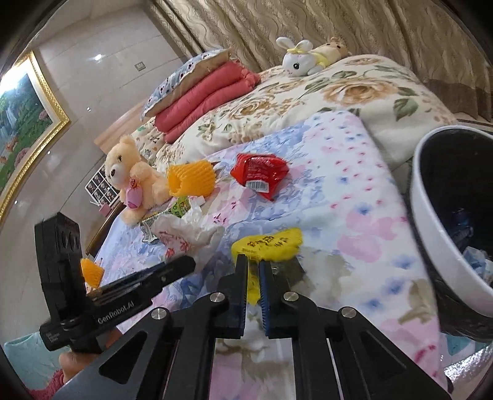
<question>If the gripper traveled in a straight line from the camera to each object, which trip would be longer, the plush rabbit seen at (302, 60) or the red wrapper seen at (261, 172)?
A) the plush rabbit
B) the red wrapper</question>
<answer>A</answer>
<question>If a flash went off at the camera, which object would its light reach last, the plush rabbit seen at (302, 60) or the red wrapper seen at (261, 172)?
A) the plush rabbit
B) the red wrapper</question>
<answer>A</answer>
